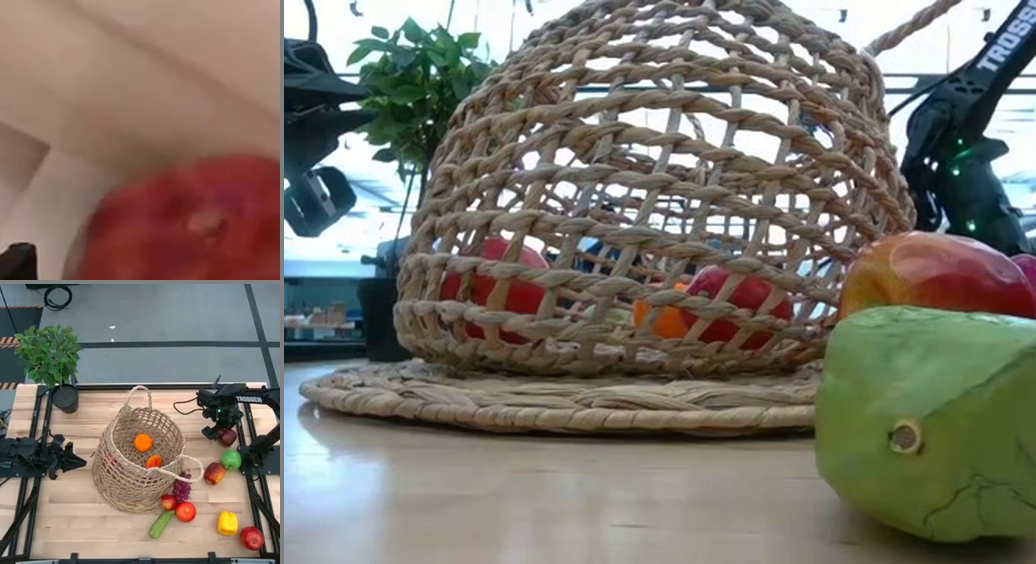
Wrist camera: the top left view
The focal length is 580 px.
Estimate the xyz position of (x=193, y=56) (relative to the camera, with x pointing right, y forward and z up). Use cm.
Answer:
(1.0, 10.5, 1.5)

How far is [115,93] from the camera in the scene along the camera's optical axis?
0.11 meters

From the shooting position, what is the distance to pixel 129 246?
9.1 centimetres

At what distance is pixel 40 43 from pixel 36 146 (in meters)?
0.02

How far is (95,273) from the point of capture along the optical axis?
90mm

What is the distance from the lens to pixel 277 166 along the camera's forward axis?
0.11m

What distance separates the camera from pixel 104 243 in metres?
0.09

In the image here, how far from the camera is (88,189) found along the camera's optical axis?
12.2 centimetres

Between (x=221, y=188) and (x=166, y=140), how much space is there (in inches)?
0.80

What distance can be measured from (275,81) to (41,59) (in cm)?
4.3

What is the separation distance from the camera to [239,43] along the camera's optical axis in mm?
104

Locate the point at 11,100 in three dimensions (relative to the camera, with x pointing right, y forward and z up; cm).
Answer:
(-2.3, 11.0, 0.7)

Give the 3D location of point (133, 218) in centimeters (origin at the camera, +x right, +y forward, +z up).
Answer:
(-0.1, 9.7, -1.3)

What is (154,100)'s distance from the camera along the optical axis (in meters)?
0.11

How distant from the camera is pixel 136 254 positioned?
0.09 metres
